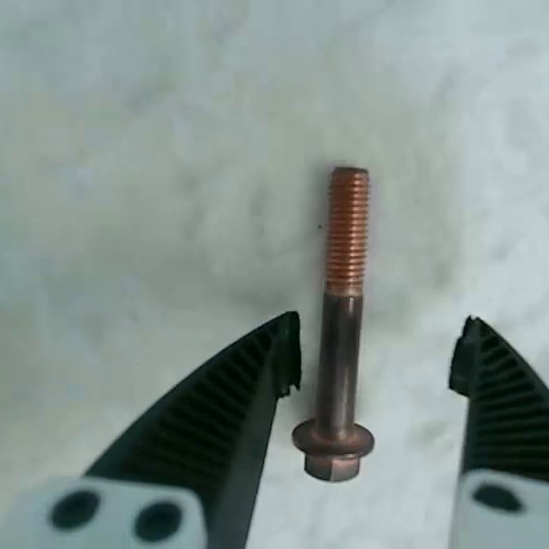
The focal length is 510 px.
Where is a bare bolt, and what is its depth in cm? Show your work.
Pixel: (342, 332)
Edges: (333, 170), (333, 480)
Size in pixels = 480 - 170 = 310 px
Real size ≈ 7.8 cm
Depth = focal length · real size / size in pixels = 510 · 7.8 / 310 = 12.8 cm
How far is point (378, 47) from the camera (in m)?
0.129
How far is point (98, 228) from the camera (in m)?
0.125
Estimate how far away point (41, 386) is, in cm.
12.7
